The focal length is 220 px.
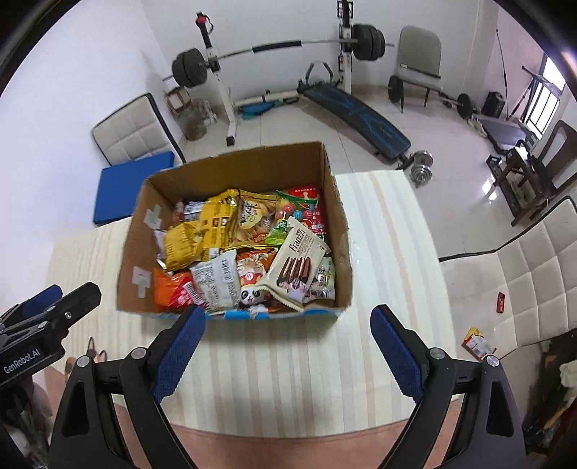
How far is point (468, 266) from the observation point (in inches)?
22.20

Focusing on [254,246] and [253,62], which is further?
[253,62]

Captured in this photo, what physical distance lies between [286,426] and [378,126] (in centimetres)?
161.0

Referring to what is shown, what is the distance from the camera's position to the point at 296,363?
0.297 m

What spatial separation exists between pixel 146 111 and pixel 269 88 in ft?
4.136

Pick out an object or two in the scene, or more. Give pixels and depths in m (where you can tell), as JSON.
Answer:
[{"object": "striped cream tablecloth", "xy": [388, 253], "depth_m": 0.346}, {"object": "weight bench", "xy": [354, 112], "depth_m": 1.309}, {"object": "red packet", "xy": [182, 293], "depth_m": 0.298}, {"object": "cream Franzzi wafer pack", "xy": [298, 261], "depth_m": 0.296}, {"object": "padded white chair", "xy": [523, 274]}, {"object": "open cardboard box", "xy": [341, 231], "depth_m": 0.268}]

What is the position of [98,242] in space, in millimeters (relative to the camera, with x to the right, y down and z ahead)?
(-531, -5, 458)

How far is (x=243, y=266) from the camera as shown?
329mm

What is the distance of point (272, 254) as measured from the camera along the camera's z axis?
317 millimetres

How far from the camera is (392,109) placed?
1.549 meters

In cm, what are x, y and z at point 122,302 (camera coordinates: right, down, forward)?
(-25.6, 9.0, 26.8)

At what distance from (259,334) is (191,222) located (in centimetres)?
20.3

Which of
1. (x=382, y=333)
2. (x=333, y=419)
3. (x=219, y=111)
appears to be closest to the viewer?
(x=382, y=333)

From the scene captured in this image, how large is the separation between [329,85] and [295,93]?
0.309 m

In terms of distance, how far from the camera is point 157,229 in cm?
37.5

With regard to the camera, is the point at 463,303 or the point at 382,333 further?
the point at 463,303

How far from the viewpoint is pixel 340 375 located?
0.919ft

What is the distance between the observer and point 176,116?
4.814 ft
